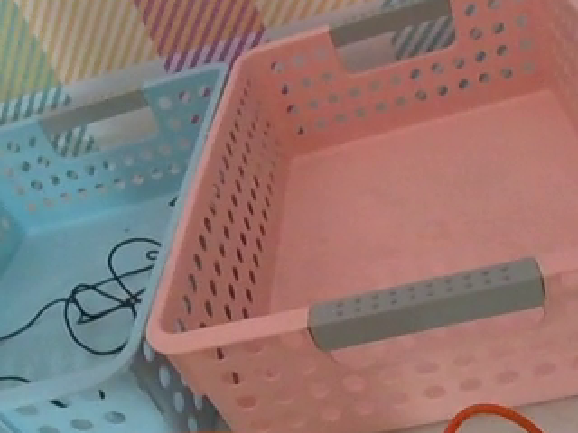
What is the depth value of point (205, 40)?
55.9 centimeters
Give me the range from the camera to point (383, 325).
23.5 centimeters
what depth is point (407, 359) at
25.7 centimeters
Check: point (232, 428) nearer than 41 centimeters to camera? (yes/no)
Yes
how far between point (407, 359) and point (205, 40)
36.9 centimeters
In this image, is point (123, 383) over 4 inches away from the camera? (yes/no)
Yes
